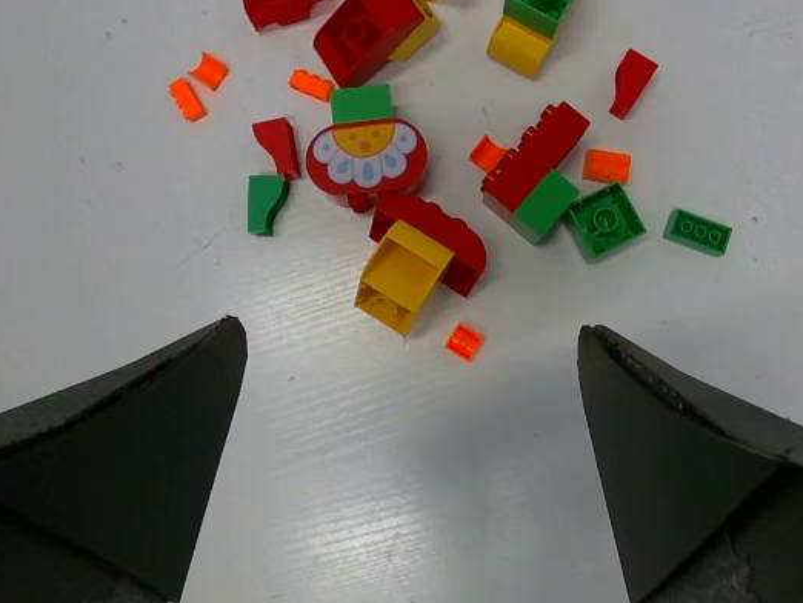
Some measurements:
Query: Want the small green plastic brick near (686, 228) closer to the image centre? Push it from which side, right or left?
Result: Right.
Query: If the robot pushed the small green plastic brick near (686, 228) sideways toward the yellow brick near (516, 46), would it push to the left or right, as seen by the camera?
Result: Left.
Query: To line up the gripper with the yellow brick near (516, 46), which way, right or left, should the yellow brick near (516, 46) be moved in the camera's view?
Result: Left.
